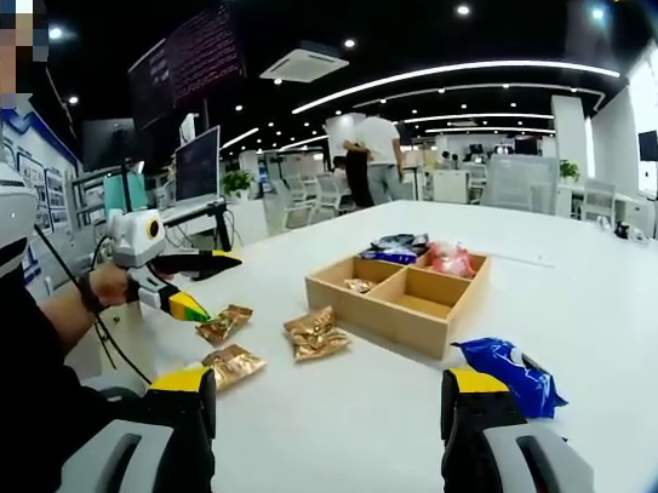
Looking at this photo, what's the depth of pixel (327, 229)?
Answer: 806 millimeters
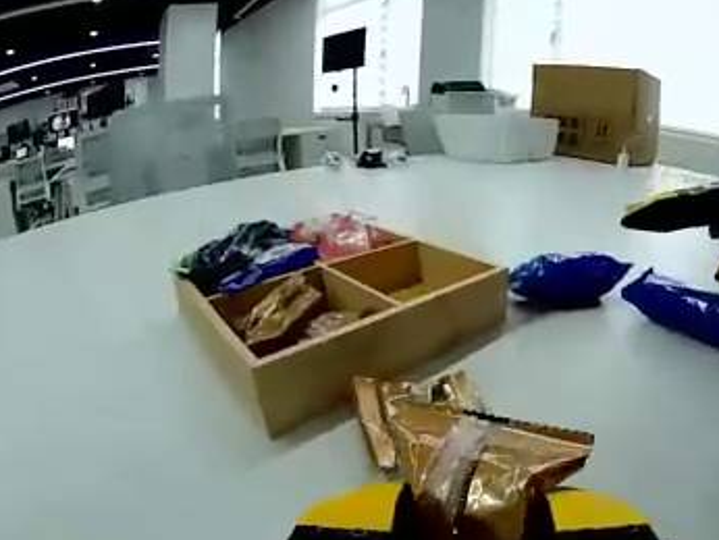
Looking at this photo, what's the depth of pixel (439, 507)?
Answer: 96 millimeters
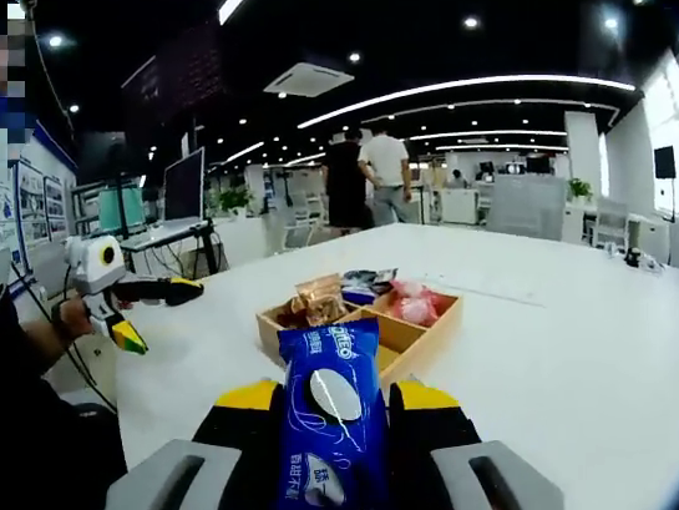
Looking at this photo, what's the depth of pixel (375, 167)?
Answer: 2830 millimeters
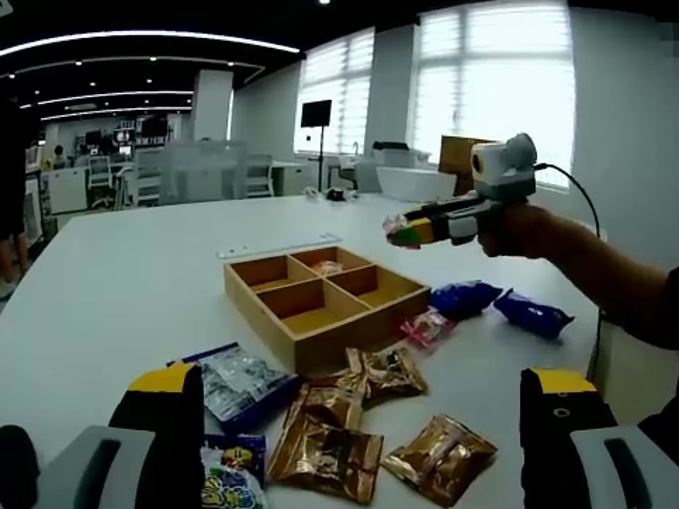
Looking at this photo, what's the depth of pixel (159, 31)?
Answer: 2433 millimeters
